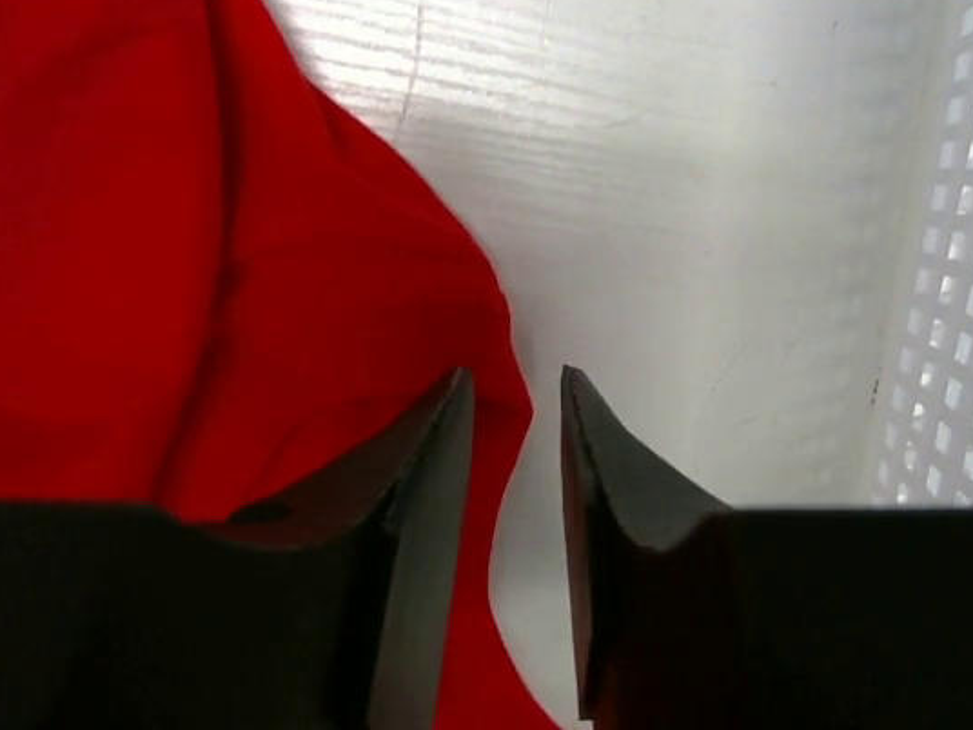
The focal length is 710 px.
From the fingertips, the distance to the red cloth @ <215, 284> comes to 75 millimeters.
